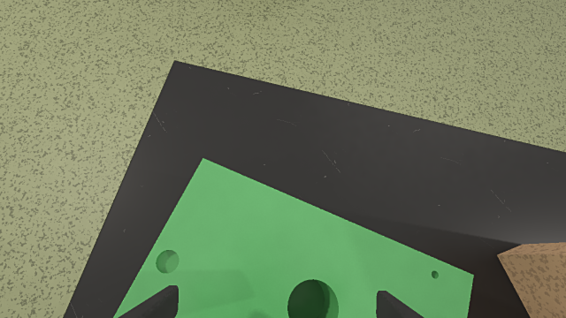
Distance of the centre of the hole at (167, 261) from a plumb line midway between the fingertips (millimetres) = 68 mm
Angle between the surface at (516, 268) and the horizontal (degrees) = 90°
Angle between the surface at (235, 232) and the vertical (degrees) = 90°
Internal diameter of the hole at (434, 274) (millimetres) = 5 mm
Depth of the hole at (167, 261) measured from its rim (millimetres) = 4 mm
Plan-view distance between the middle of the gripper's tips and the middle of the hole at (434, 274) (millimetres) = 105 mm
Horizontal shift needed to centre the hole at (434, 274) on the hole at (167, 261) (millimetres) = 170 mm
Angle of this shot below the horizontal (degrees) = 70°
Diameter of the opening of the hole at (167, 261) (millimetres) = 14 mm
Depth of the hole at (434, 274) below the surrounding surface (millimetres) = 3 mm
